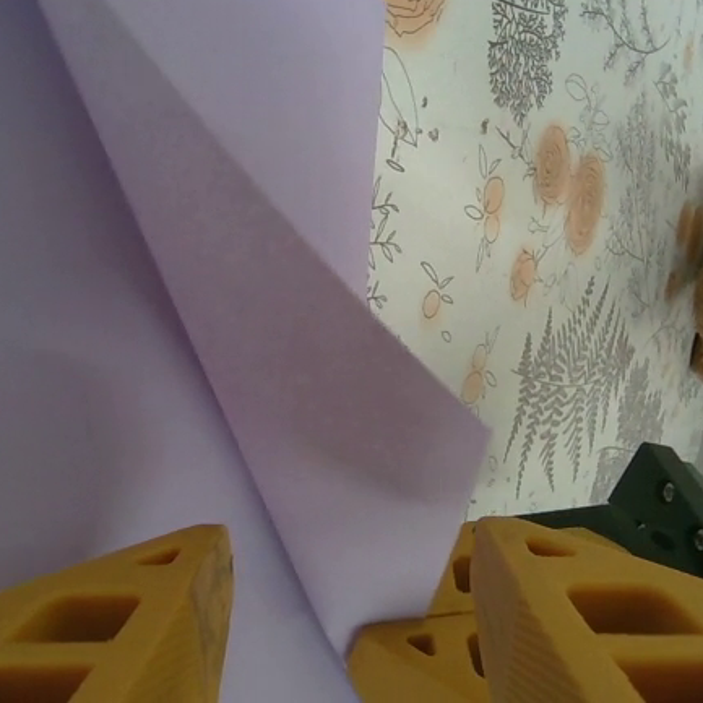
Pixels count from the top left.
### how far left-right is the floral cloth at x=582, y=73 relative to the hand
I need it in centimeters. Positive means right.
8.3

### Distance from the end of the fingers to the paper at x=77, y=435, please. I need it in centimeters.
4.5

### you need to point at the floral cloth at x=582, y=73 - up or down in your camera picture?
up

